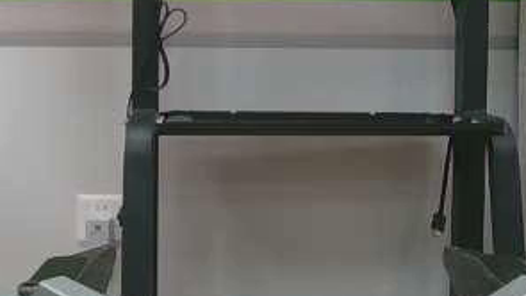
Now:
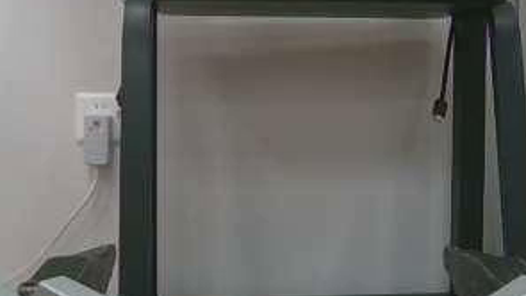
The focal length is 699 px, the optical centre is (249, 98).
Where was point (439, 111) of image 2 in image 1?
[438, 225]
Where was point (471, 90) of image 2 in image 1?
[470, 201]
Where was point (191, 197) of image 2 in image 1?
out of view
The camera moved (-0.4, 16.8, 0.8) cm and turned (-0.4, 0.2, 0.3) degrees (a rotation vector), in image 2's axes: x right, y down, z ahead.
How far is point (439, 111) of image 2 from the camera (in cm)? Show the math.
Match in image 1: (438, 225)
Lens distortion: small
With the camera's turn undone = (438, 225) rotated by (0.4, -0.2, -0.3) degrees = (436, 219)
Shift in y = 219 - 111 = 108 px
Pixels from centre = 219 - 98 = 121 px
Depth = (focal length * move down - pixels from centre * move ahead) / shift = (699 * 16.8 - 121 * 0.8) / 108 = (11743.2 - 96.8) / 108 = 11646.4 / 108 = 107.8 cm
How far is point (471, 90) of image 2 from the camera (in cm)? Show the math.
Match in image 1: (470, 201)
Lens distortion: small
With the camera's turn undone = (470, 201) rotated by (0.4, -0.2, -0.3) degrees = (468, 195)
Shift in y = 195 - 90 = 105 px
Pixels from centre = 195 - 98 = 97 px
Depth = (focal length * move down - pixels from centre * move ahead) / shift = (699 * 16.8 - 97 * 0.8) / 105 = (11743.2 - 77.6) / 105 = 11665.6 / 105 = 111.1 cm
